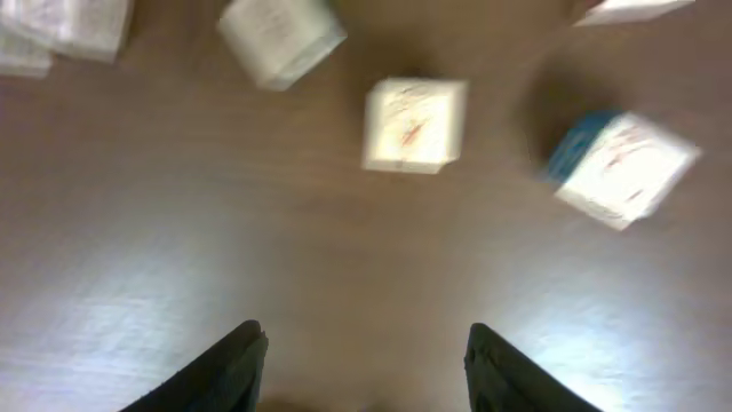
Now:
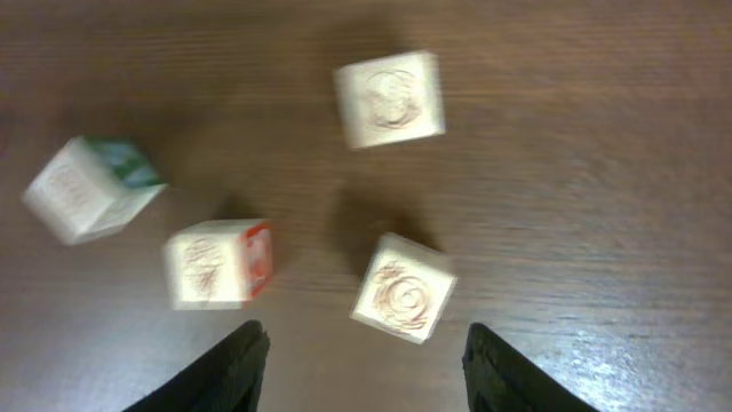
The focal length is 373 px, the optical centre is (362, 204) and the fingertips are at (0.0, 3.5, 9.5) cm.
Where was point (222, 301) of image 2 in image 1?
[421, 162]
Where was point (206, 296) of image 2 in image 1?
[404, 155]
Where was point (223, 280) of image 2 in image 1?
[429, 138]
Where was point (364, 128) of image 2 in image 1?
out of view
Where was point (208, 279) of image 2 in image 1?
[411, 135]
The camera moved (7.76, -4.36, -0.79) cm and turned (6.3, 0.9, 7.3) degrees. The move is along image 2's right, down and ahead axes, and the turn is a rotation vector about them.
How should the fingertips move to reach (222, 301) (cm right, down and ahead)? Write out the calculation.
In image 1: (421, 162)
Lens distortion: small
With the camera's turn undone = (421, 162) rotated by (-6.3, -0.9, -7.3) degrees = (411, 196)
Shift in x = 411 - 222 = 189 px
Pixels from centre = 411 - 362 = 49 px
Depth = (focal length · move right - pixels from centre · move ahead) / shift = (373 · 7.76 - 49 · (-0.79)) / 189 = (2894.48 - (-38.71)) / 189 = 2933.19 / 189 = 15.5 cm
Right of the camera = (x - centre x) · depth / focal length = (222 - 362) · 15.5 / 373 = -5.8 cm
Down from the camera = (y - centre y) · depth / focal length = (301 - 204) · 15.5 / 373 = 4.0 cm
Offset = (right, down, depth) - fingertips = (-5.8, 4.0, 15.5) - (0.0, 3.5, 9.5) = (-5.8, 0.5, 6.0) cm
Between the fingers? no
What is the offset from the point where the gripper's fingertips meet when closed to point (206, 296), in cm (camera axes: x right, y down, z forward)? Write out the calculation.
In image 1: (404, 155)
Lens distortion: small
With the camera's turn undone = (404, 155) rotated by (-6.3, -0.9, -7.3) degrees = (394, 192)
Shift in x = 394 - 206 = 188 px
Pixels from centre = 394 - 362 = 32 px
Depth = (focal length · move right - pixels from centre · move ahead) / shift = (373 · 7.76 - 32 · (-0.79)) / 188 = (2894.48 - (-25.28)) / 188 = 2919.76 / 188 = 15.5 cm
Right of the camera = (x - centre x) · depth / focal length = (206 - 362) · 15.5 / 373 = -6.5 cm
Down from the camera = (y - centre y) · depth / focal length = (296 - 204) · 15.5 / 373 = 3.8 cm
Offset = (right, down, depth) - fingertips = (-6.5, 3.8, 15.5) - (0.0, 3.5, 9.5) = (-6.5, 0.3, 6.0) cm
Between the fingers? no
